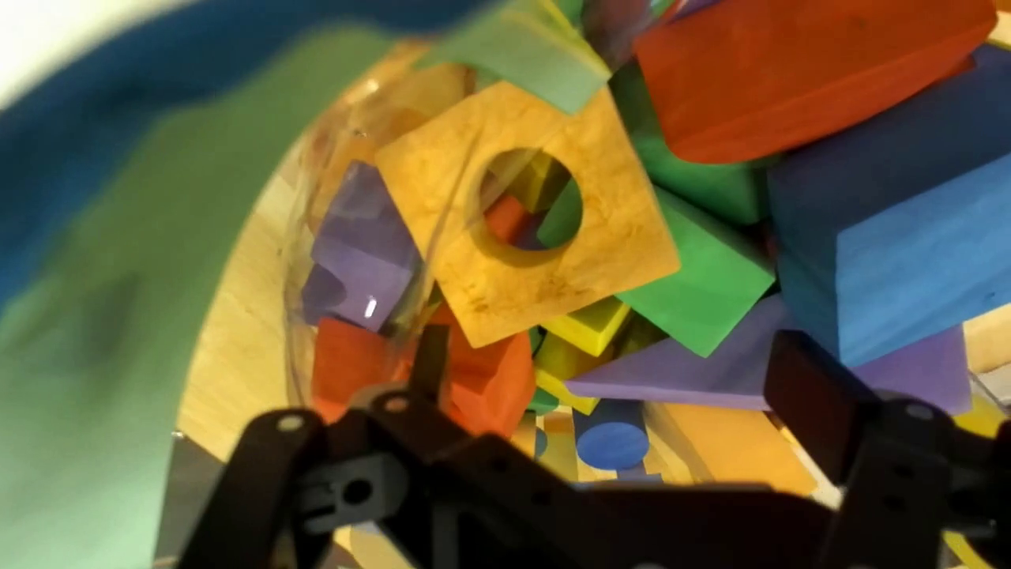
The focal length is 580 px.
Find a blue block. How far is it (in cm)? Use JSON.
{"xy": [612, 441], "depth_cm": 29.6}
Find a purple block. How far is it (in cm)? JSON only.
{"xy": [363, 247], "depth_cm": 20.9}
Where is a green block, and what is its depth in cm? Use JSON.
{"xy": [721, 186], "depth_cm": 21.4}
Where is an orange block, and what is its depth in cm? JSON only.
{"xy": [770, 72], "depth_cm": 15.6}
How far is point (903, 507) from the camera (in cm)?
8.3
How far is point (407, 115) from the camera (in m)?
0.184
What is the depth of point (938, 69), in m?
0.155
